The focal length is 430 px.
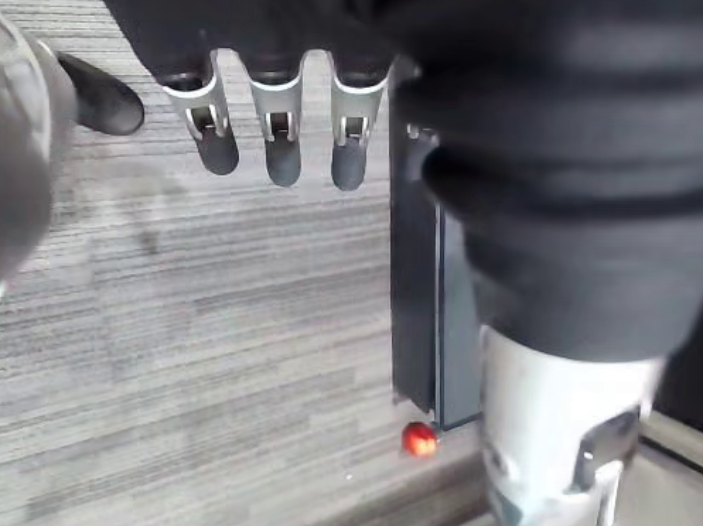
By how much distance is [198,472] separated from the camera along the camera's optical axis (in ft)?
2.21

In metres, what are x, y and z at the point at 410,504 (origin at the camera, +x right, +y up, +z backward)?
(0.125, -0.508, -0.894)

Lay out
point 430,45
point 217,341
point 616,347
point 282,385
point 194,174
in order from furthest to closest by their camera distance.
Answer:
point 282,385 > point 217,341 > point 194,174 > point 616,347 > point 430,45

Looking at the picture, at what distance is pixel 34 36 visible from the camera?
0.50 m

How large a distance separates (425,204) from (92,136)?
1.488 feet

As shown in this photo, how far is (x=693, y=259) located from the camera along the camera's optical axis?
7.7 centimetres

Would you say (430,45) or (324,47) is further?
(324,47)

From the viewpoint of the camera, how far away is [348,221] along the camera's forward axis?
720 mm

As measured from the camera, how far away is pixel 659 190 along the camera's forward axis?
6.9cm

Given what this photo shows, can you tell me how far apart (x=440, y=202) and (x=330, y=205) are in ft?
2.07

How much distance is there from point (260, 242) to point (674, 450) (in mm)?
726

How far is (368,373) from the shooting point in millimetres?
790

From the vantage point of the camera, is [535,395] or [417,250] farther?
[417,250]

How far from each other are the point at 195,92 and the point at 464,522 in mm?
1119

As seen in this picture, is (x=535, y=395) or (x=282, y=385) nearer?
(x=535, y=395)

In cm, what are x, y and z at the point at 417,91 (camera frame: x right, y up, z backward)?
(1.1, 2.7, -7.0)

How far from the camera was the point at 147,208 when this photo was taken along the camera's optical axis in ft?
1.92

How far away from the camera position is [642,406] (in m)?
0.10

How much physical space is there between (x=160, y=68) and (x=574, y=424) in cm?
12.5

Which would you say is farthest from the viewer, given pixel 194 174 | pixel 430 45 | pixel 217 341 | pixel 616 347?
pixel 217 341

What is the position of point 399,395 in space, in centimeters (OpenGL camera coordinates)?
(9.3, -25.7, -83.0)

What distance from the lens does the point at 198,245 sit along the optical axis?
24.46 inches

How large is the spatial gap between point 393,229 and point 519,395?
2.155 feet
